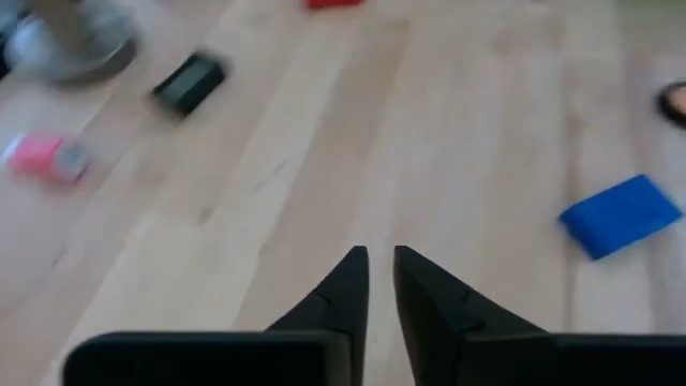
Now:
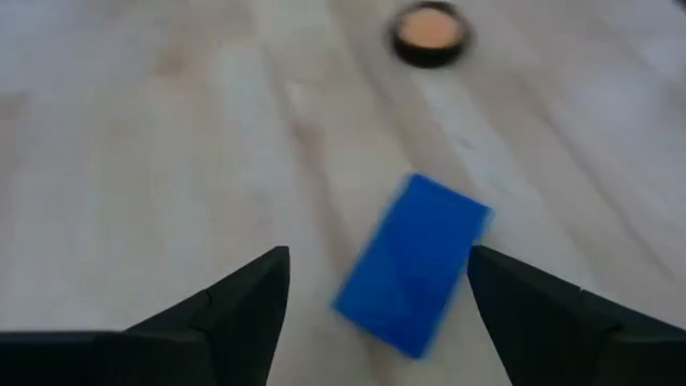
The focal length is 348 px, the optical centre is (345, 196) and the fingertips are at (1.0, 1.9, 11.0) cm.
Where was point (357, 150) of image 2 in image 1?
[605, 150]
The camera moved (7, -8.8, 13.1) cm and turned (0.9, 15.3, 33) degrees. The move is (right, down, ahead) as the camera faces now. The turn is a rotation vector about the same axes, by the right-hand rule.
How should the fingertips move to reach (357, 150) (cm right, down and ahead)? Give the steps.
Match in image 1: (605, 150)
Lens distortion: small
Corrected for the turn = (605, 150) rotated by (-0.9, -15.3, -33) degrees = (431, 68)
Parallax in y = 68 - 150 = -82 px
Pixels from centre = 68 - 196 = -128 px
Depth = (focal length * move down - pixels from centre * move ahead) / parallax = (348 * (-8.8) - (-128) * 13.1) / (-82) = (-3062.4 - (-1676.8)) / (-82) = -1385.6 / (-82) = 16.9 cm
Right of the camera = (x - centre x) * depth / focal length = (357 - 345) * 16.9 / 348 = 0.6 cm
Down from the camera = (y - centre y) * depth / focal length = (150 - 196) * 16.9 / 348 = -2.2 cm
Offset = (right, down, depth) - fingertips = (0.6, -2.2, 16.9) - (1.0, 1.9, 11.0) = (-0.4, -4.1, 5.9) cm
Would the fingertips close on that exact spot? no
